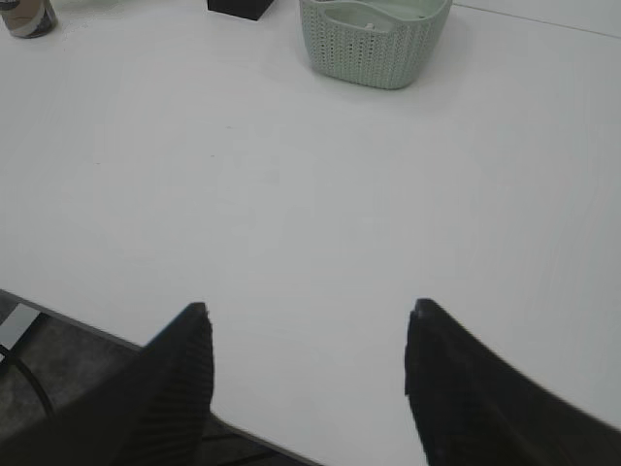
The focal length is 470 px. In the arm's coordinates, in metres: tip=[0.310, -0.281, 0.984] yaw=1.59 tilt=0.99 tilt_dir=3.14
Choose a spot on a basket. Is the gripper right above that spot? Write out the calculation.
Basket: pixel (370, 43)
Where the gripper would land: (293, 440)
Offset right in the picture: about 0.078 m
Offset up in the picture: about 0.358 m
Picture right, in the arm's axes = (cos(yaw), sin(yaw)) = (cos(1.59), sin(1.59)) = (-0.019, 1.000)
Picture up, in the arm's axes = (-sin(yaw), cos(yaw)) = (-1.000, -0.019)
Move = offset right * picture right + offset up * picture up = 0.078 * (-0.019, 1.000) + 0.358 * (-1.000, -0.019) = (-0.359, 0.071) m
Goal = tip + move = (0.310, -0.281) + (-0.359, 0.071) = (-0.049, -0.210) m
Length of the move = sqrt((-0.359)^2 + 0.071^2) = 0.366 m
Lined up (within 0.02 m)? 0.366 >= 0.02, so no
